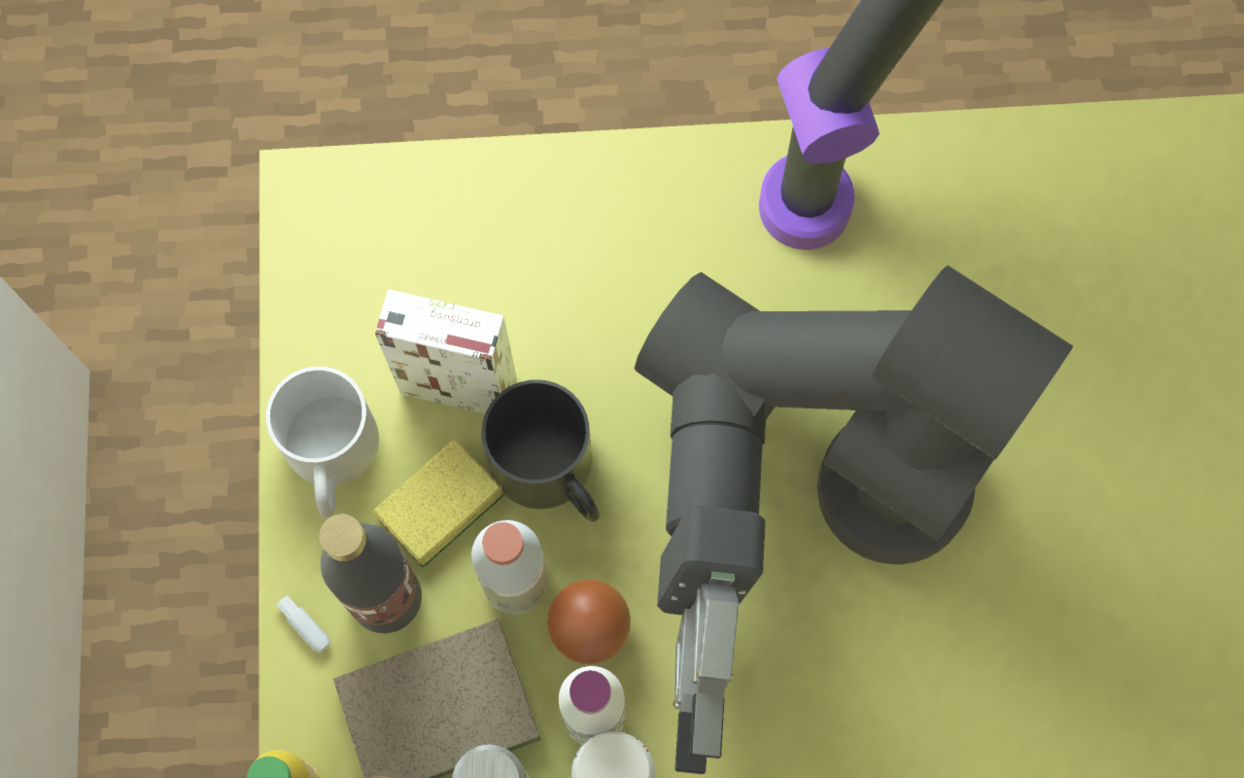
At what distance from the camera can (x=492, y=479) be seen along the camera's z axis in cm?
145.5

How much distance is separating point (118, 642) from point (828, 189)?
1.06m

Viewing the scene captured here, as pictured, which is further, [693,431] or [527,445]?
[527,445]

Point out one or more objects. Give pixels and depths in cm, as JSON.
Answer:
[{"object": "mug", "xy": [540, 446], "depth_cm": 148.5}]

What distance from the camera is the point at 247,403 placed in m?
2.14

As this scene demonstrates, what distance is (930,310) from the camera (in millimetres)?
1213

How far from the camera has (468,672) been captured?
1411mm

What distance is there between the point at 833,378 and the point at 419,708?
423 mm

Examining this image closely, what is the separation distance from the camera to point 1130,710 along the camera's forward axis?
142.1cm

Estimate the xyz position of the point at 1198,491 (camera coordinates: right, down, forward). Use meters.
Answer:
(0.480, 0.085, 1.474)

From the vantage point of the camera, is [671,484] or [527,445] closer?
[671,484]

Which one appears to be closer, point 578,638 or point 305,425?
point 578,638

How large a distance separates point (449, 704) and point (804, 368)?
0.39 m

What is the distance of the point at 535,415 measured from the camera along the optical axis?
1.49m

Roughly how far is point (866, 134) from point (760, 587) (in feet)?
1.24

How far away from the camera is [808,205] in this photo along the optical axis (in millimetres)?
1488

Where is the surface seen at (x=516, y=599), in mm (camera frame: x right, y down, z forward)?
(-83, 165, 1389)

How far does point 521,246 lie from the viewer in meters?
1.54
